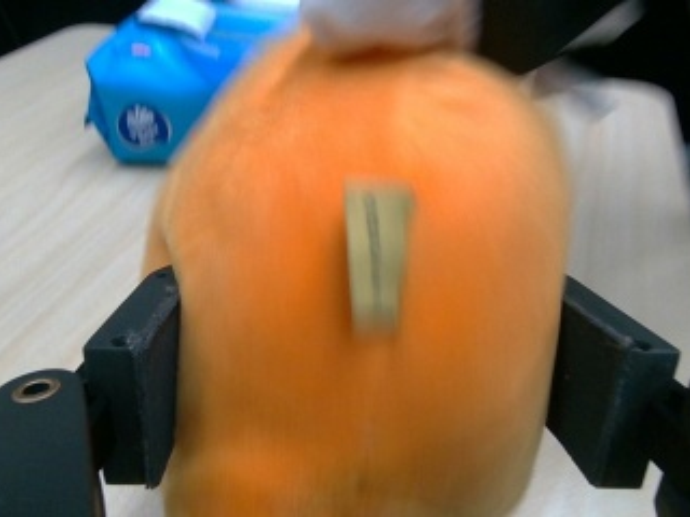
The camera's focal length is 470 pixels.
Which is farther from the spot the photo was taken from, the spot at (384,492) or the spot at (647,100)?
spot at (647,100)
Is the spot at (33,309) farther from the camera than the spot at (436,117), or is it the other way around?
spot at (33,309)
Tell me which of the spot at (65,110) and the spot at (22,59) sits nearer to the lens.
spot at (65,110)
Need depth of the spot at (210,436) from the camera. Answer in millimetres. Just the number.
73
